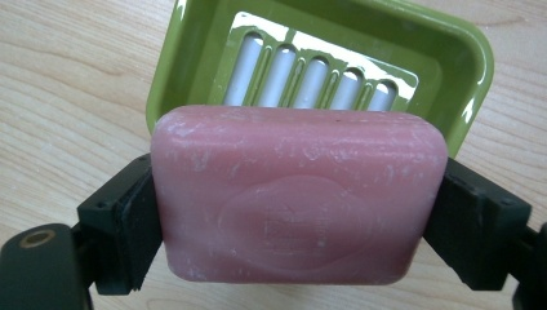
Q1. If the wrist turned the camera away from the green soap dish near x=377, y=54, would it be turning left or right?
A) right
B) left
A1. B

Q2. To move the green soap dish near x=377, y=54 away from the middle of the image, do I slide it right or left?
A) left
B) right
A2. B

